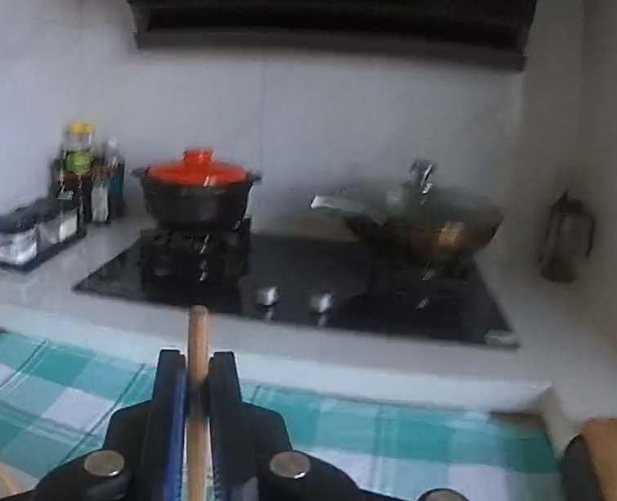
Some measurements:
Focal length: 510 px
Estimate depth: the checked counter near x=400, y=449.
59.8 centimeters

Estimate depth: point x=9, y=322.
72.8 centimeters

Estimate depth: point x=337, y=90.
112.6 centimeters

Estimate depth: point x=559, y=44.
103.0 centimeters

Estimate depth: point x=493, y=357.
72.5 centimeters

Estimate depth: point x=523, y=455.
59.1 centimeters

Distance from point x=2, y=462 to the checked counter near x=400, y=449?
48.3 centimeters

